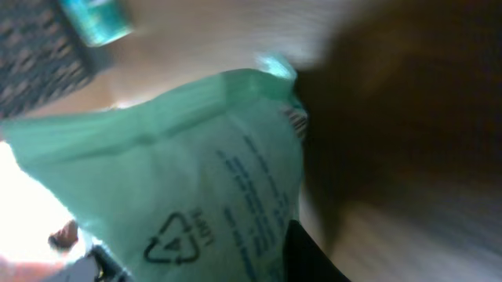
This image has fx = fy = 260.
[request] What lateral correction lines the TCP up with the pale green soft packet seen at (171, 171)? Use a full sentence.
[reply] The off-center distance of the pale green soft packet seen at (171, 171) from the gripper centerline is 1.8 centimeters to the left.
